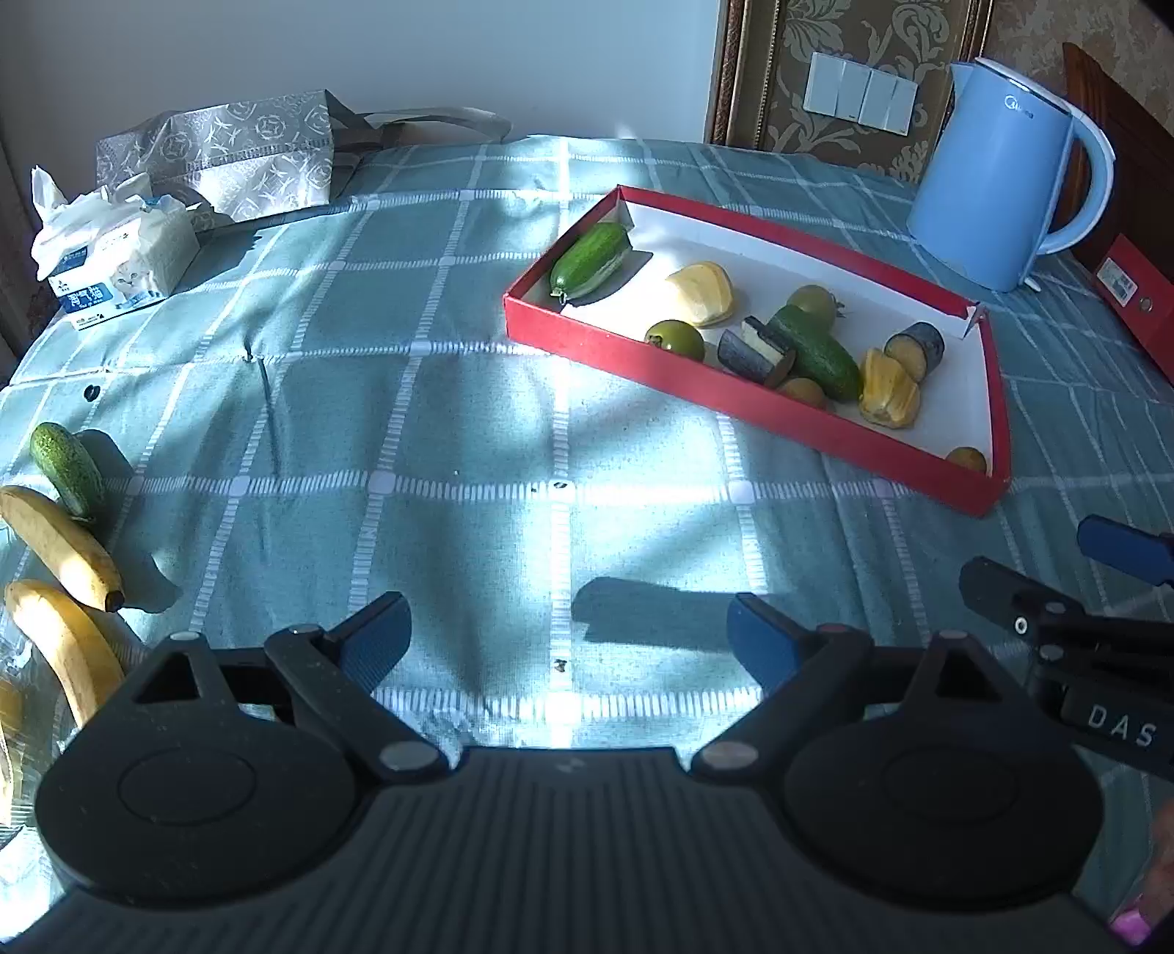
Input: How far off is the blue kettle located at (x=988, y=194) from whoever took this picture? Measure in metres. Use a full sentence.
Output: Seen from the camera, the blue kettle located at (x=988, y=194) lies at a depth of 0.37 metres.
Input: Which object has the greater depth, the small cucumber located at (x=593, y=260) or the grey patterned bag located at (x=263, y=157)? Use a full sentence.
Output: For the small cucumber located at (x=593, y=260) versus the grey patterned bag located at (x=263, y=157), the deeper object is the grey patterned bag.
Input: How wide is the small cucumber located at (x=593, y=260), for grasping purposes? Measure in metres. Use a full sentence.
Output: The width across the small cucumber located at (x=593, y=260) works out to 0.03 metres.
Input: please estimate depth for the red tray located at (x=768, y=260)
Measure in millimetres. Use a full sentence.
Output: Along the camera's viewing axis, the red tray located at (x=768, y=260) is 390 millimetres out.
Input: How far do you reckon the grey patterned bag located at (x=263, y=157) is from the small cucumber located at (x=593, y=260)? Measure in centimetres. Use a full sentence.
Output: The distance of the grey patterned bag located at (x=263, y=157) from the small cucumber located at (x=593, y=260) is about 36 centimetres.
